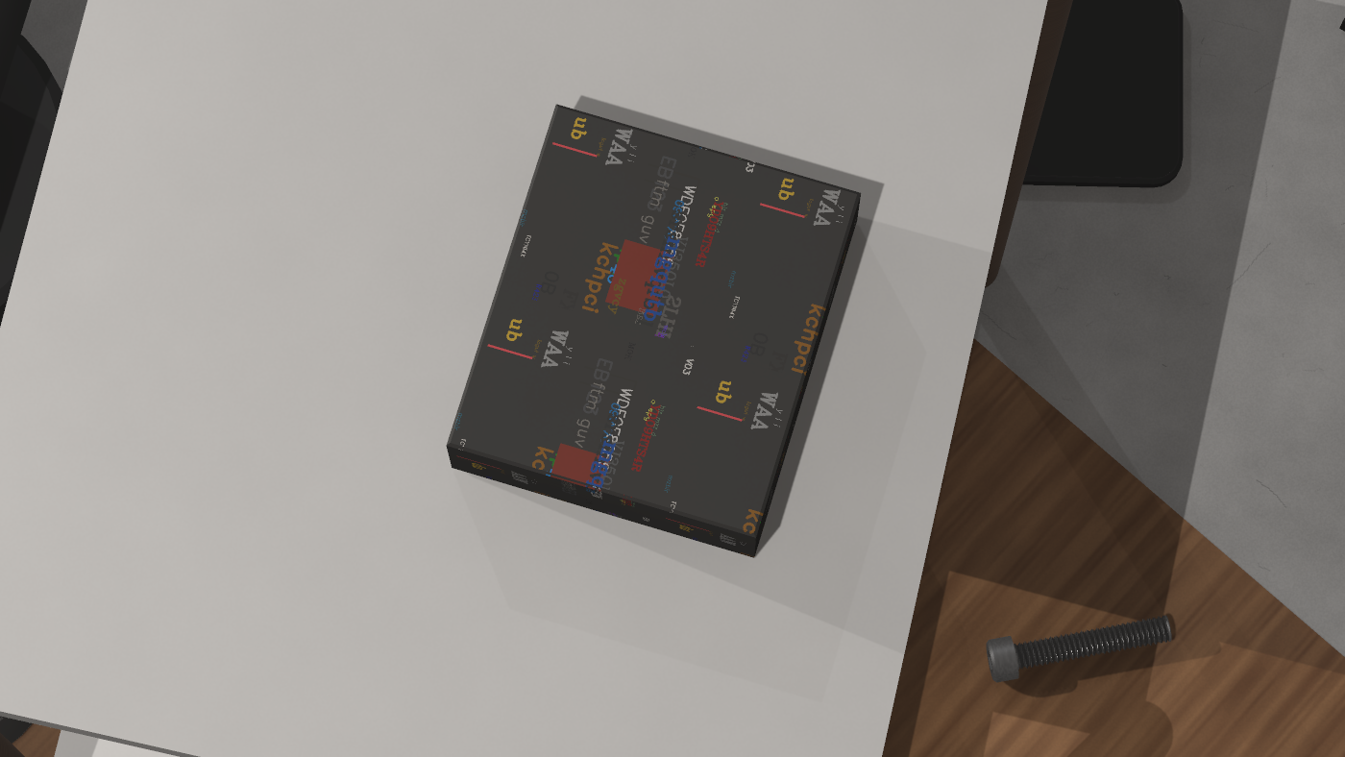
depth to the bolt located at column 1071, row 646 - 1620mm
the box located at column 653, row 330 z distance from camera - 1119mm
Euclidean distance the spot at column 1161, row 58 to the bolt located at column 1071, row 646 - 222mm
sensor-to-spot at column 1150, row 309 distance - 1659mm
